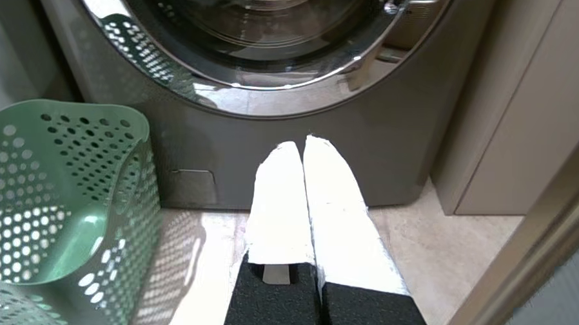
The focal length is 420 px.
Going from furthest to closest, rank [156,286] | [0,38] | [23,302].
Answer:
1. [156,286]
2. [0,38]
3. [23,302]

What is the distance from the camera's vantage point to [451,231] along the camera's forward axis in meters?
0.93

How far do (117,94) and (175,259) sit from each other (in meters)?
0.35

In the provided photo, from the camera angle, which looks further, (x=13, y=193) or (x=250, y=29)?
(x=13, y=193)

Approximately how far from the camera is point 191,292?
0.80m

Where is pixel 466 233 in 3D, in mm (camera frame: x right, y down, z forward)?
(381, 153, 923)

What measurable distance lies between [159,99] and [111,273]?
0.29m

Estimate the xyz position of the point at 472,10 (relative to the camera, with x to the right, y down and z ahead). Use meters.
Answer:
(0.263, -0.219, 0.620)

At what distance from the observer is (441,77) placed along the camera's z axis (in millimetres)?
699

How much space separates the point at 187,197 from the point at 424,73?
1.730 feet

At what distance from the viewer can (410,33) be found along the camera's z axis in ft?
2.04

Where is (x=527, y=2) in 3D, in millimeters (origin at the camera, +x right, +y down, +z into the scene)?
(344, -231, 626)

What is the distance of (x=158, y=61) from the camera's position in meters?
0.64

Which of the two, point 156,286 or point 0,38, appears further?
point 156,286

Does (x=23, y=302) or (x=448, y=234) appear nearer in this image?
(x=23, y=302)

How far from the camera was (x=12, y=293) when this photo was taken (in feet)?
1.66

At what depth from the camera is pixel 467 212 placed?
0.94 m

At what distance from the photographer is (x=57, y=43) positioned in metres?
0.68

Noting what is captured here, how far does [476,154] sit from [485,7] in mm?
292

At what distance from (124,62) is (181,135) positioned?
167 millimetres

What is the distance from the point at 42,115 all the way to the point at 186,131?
0.26 meters

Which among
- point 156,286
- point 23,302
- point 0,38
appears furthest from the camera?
point 156,286

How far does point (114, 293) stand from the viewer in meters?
0.64
